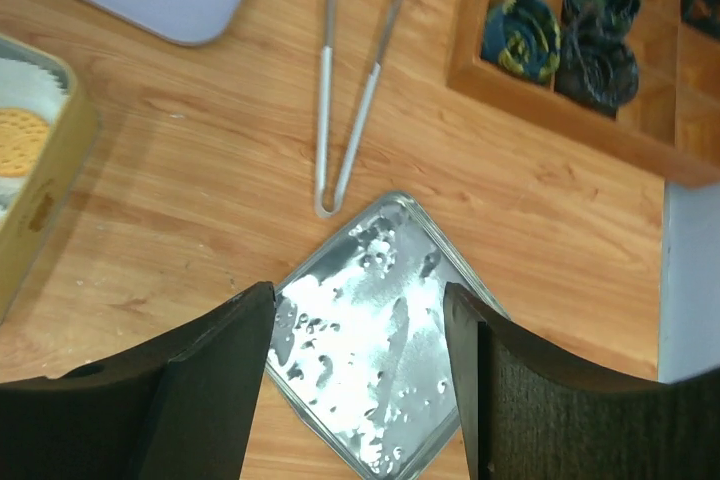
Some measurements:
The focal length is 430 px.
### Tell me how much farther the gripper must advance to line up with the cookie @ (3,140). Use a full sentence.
Along the gripper's pointing direction, the cookie @ (3,140) lies ahead of the fingertips by 14.8 cm.

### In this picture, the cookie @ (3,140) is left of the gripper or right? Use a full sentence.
From the hand's current position, the cookie @ (3,140) is to the left.

